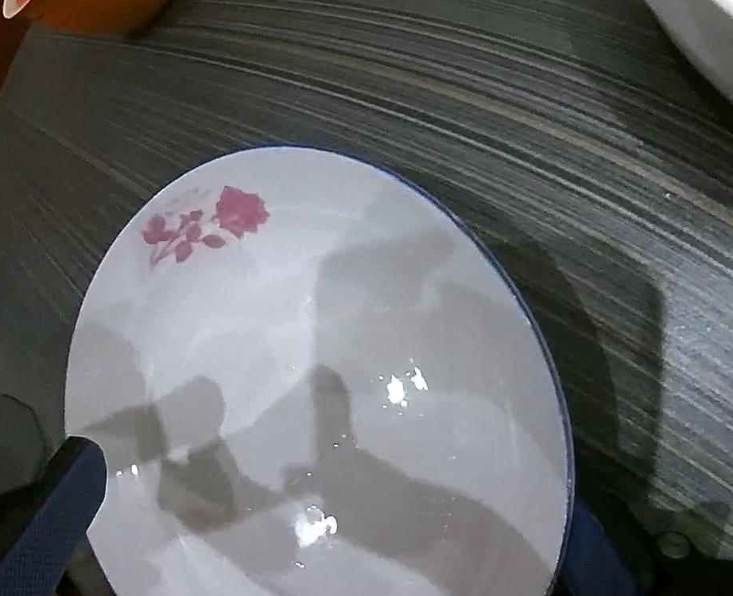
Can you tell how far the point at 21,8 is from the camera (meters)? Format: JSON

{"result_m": 0.154}

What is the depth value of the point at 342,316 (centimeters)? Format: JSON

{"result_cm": 15.9}

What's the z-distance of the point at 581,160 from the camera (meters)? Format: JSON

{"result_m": 0.122}

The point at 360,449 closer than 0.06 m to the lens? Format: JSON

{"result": false}

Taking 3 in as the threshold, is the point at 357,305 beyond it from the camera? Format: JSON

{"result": true}

